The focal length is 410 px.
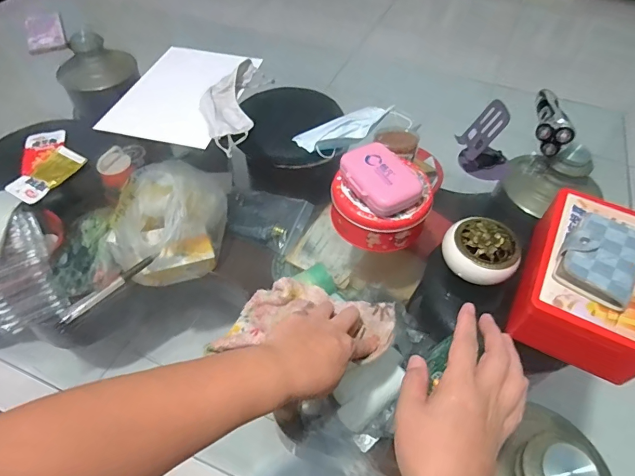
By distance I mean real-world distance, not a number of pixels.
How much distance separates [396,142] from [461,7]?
227.7cm

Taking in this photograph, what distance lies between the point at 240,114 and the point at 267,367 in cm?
52.8

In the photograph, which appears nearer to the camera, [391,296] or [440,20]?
[391,296]

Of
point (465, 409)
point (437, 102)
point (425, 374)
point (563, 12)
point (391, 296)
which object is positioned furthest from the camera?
point (563, 12)

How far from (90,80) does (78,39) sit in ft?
0.280

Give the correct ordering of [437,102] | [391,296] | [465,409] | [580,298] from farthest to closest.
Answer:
[437,102] > [391,296] > [580,298] > [465,409]

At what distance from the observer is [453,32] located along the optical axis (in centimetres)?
246.4

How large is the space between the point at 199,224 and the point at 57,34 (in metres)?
0.560

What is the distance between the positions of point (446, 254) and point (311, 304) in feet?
0.612

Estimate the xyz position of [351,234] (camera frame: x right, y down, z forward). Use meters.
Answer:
(0.045, -0.005, 0.553)

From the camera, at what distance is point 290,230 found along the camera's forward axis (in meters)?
0.774

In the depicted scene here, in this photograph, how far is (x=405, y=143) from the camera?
0.587 metres

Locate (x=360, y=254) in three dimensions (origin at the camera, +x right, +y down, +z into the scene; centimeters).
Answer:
(7.9, 3.1, 74.7)

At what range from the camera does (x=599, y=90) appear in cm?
226.2

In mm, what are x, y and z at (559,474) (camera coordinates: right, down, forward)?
(237, 231, 400)

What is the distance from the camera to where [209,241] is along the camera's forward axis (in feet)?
2.366

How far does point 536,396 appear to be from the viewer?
1.045 meters

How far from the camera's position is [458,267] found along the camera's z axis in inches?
20.01

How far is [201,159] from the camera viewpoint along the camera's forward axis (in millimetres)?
918

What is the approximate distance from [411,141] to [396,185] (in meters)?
0.123

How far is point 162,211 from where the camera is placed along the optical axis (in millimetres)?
675

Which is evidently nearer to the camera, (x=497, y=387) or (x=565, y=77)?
(x=497, y=387)

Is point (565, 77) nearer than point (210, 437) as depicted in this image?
No
